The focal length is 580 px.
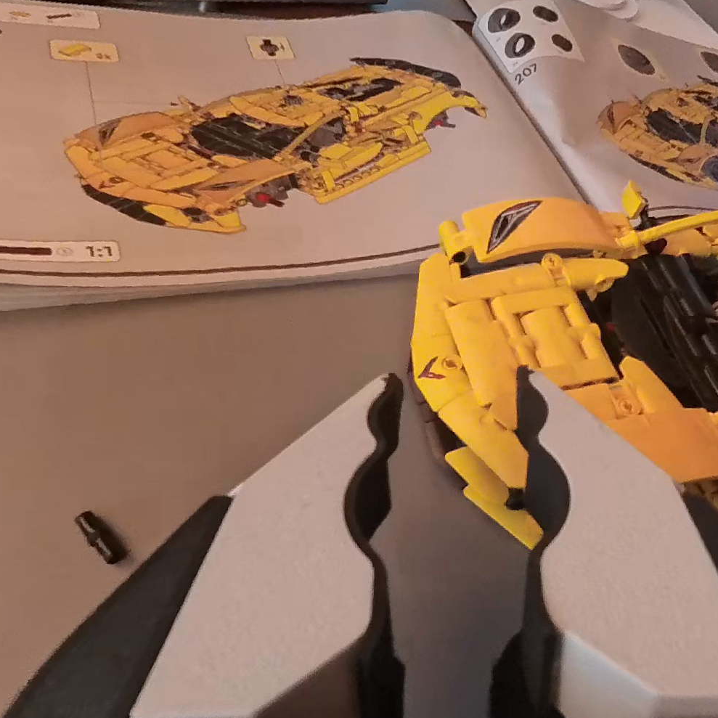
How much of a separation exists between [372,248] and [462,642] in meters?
0.160

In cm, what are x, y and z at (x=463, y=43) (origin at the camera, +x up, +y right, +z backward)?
(18.1, 6.7, -36.3)

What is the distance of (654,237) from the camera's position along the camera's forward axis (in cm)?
21.0

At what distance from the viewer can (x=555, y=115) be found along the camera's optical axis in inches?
12.55

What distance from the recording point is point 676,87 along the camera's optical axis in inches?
15.16

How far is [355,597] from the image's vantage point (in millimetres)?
74

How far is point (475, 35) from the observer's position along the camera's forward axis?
1.255ft

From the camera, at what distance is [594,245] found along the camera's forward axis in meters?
0.207

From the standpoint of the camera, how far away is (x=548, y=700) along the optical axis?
7.1 cm

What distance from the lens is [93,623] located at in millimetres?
77

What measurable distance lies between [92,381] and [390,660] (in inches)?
5.08

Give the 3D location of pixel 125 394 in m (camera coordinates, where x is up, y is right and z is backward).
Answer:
(-0.014, -0.071, -0.205)

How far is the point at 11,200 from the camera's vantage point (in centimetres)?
24.5

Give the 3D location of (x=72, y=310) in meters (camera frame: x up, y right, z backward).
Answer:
(0.014, -0.093, -0.225)
